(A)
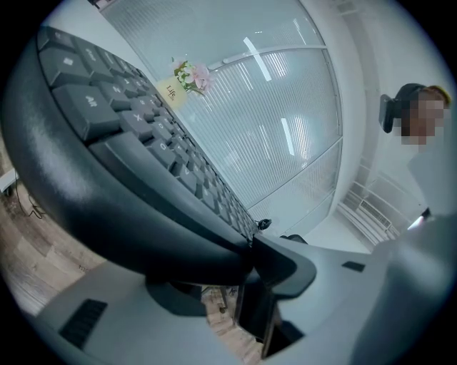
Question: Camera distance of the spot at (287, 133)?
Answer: ~78.1 centimetres.

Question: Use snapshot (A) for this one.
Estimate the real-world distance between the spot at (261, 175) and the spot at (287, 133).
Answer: ~42.6 centimetres.

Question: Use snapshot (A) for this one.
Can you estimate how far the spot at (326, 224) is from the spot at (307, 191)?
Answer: ~207.2 centimetres.

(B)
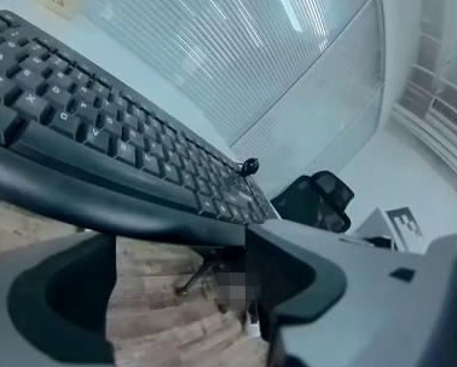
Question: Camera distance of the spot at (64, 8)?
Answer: ~15.1 centimetres.

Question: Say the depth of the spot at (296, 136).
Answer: ~140.6 centimetres.

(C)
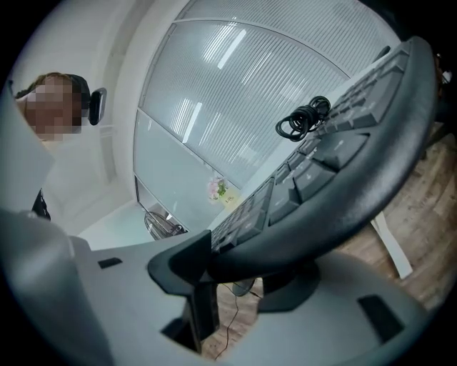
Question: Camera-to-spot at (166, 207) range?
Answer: ~142.7 centimetres.

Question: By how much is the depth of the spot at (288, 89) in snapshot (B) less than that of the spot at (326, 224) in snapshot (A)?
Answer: 121.2 centimetres.

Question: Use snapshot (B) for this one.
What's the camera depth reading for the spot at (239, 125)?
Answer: ~102.6 centimetres.

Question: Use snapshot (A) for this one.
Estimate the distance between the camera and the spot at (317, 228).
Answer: ~226.0 centimetres.

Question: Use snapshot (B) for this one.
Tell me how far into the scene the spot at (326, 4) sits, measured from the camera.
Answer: ~68.5 centimetres.

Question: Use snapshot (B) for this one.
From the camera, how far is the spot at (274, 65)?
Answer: ~82.9 centimetres.

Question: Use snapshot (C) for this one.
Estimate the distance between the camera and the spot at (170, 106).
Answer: ~80.7 centimetres.

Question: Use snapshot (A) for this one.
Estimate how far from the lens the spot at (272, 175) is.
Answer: ~94.9 centimetres.

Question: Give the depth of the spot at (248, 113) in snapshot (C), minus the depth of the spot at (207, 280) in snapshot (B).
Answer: -72.0 centimetres.

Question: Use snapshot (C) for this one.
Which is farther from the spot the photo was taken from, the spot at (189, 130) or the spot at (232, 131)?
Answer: The spot at (189, 130).

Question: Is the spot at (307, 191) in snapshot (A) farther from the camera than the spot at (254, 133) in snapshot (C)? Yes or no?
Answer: Yes.

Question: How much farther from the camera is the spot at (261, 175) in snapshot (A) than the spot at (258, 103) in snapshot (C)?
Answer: 34.3 centimetres.

